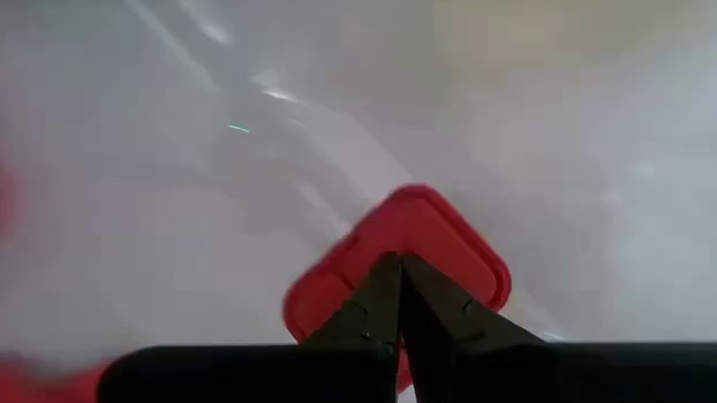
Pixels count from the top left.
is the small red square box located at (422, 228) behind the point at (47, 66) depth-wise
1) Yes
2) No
2
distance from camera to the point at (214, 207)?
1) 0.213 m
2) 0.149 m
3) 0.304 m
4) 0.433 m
1
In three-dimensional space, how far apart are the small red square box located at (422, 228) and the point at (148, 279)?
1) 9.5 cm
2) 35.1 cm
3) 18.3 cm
3
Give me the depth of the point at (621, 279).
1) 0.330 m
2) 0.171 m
2
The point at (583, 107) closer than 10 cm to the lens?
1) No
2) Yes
1
